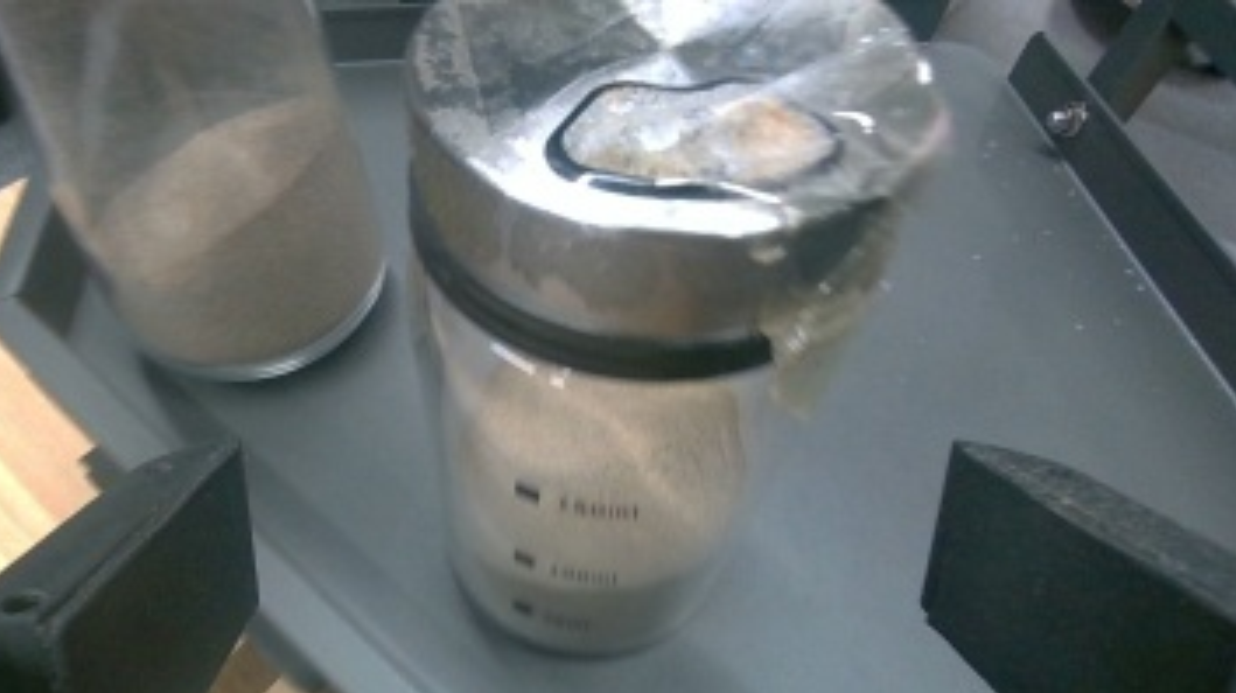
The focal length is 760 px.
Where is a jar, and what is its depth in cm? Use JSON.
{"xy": [215, 194], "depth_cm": 13.9}
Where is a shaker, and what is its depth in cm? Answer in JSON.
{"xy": [621, 351], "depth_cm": 8.0}
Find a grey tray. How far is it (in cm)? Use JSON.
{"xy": [1010, 316], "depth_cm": 19.2}
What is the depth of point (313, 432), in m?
0.17
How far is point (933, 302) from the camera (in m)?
0.20
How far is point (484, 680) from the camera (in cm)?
14.4
